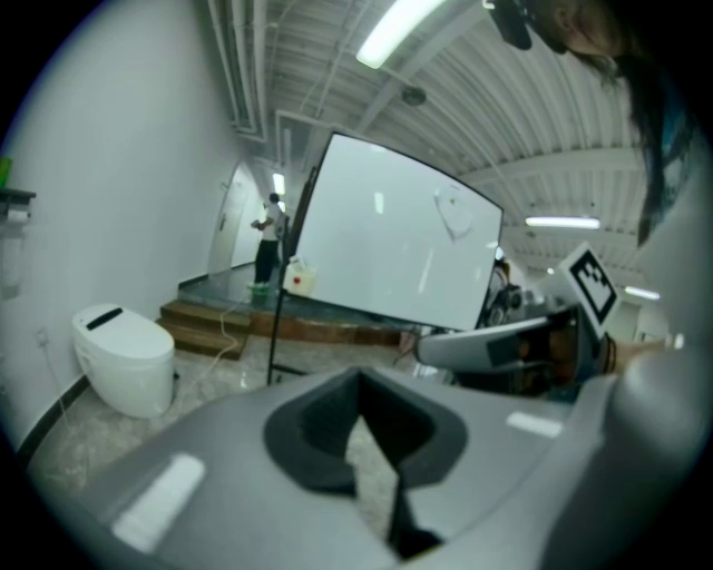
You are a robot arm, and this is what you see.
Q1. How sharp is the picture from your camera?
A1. Somewhat soft and blurry

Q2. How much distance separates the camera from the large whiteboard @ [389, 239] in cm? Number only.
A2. 82

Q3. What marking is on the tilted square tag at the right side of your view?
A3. It has a black-and-white blocky pattern, like a fiducial marker.

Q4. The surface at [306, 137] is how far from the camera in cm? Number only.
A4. 200

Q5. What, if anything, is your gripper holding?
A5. Nothing

